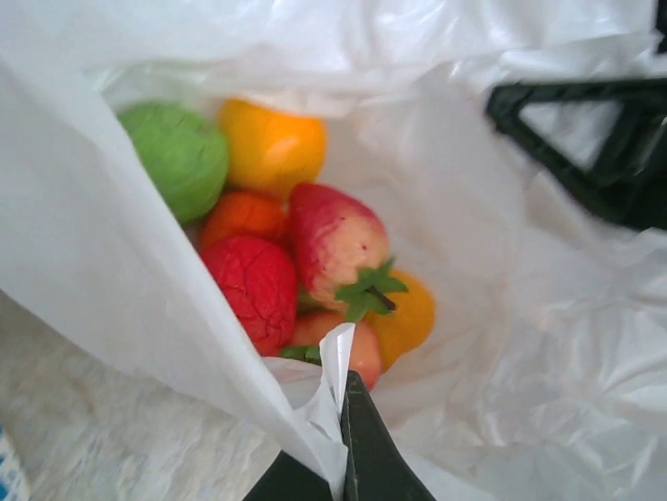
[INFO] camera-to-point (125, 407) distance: 212 mm
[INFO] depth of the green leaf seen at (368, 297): 192 mm
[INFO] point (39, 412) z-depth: 189 mm
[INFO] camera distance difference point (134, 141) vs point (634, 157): 31 mm
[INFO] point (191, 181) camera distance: 212 mm
